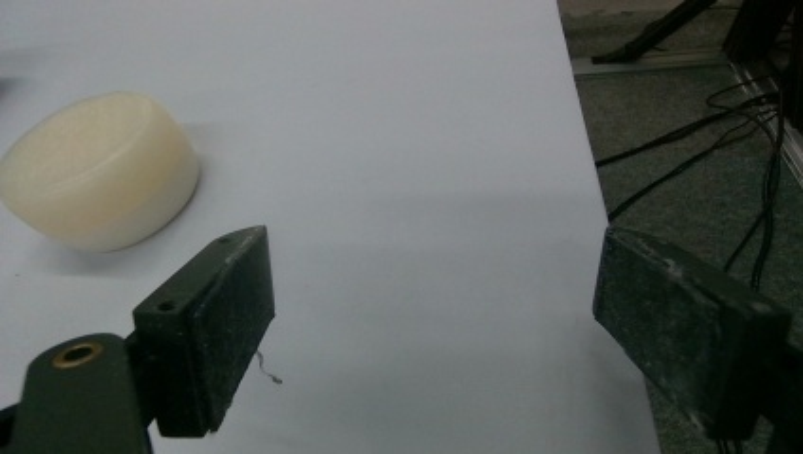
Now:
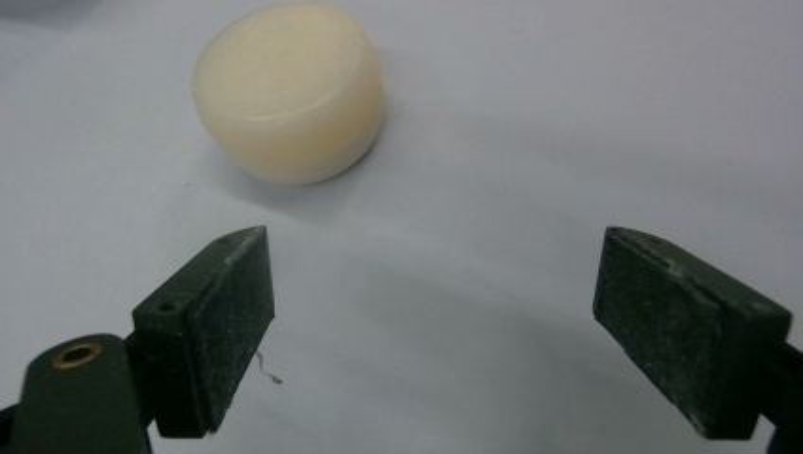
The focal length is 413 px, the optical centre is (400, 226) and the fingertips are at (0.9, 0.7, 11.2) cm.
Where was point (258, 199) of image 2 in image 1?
[83, 270]
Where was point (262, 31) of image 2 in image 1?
[64, 121]
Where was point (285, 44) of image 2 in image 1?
[82, 126]
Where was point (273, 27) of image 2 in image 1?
[75, 116]
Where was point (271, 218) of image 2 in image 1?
[96, 283]
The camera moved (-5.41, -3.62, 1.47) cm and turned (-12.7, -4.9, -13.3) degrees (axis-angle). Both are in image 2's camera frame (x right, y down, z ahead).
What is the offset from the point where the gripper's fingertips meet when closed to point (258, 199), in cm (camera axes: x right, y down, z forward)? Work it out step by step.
In image 1: (83, 270)
Lens distortion: small
Without the rotation = (83, 270) rotated by (12.7, 4.9, 13.3) degrees = (139, 111)
Parallax in x = 139 - 258 = -119 px
Pixels from centre = 139 - 400 = -261 px
Depth = (focal length * move right - pixels from centre * move ahead) / parallax = (413 * (-5.41) - (-261) * 1.47) / (-119) = (-2234.33 - (-383.67)) / (-119) = -1850.66 / (-119) = 15.6 cm
Right of the camera = (x - centre x) * depth / focal length = (258 - 400) * 15.6 / 413 = -5.4 cm
Down from the camera = (y - centre y) * depth / focal length = (199 - 226) * 15.6 / 413 = -1.0 cm
From the fingertips = (right, down, depth) - fingertips = (-5.4, -1.0, 15.6) - (0.9, 0.7, 11.2) = (-6.3, -1.7, 4.4) cm
Would the fingertips close on that exact spot? no
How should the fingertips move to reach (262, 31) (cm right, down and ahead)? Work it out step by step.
In image 1: (64, 121)
Lens distortion: small
Without the rotation = (64, 121) rotated by (12.7, 4.9, 13.3) degrees = (132, -50)
Parallax in x = 132 - 262 = -130 px
Pixels from centre = 132 - 400 = -268 px
Depth = (focal length * move right - pixels from centre * move ahead) / parallax = (413 * (-5.41) - (-268) * 1.47) / (-130) = (-2234.33 - (-393.96)) / (-130) = -1840.37 / (-130) = 14.2 cm
Right of the camera = (x - centre x) * depth / focal length = (262 - 400) * 14.2 / 413 = -4.7 cm
Down from the camera = (y - centre y) * depth / focal length = (31 - 226) * 14.2 / 413 = -6.7 cm
From the fingertips = (right, down, depth) - fingertips = (-4.7, -6.7, 14.2) - (0.9, 0.7, 11.2) = (-5.6, -7.4, 3.0) cm
Would the fingertips close on that exact spot? no
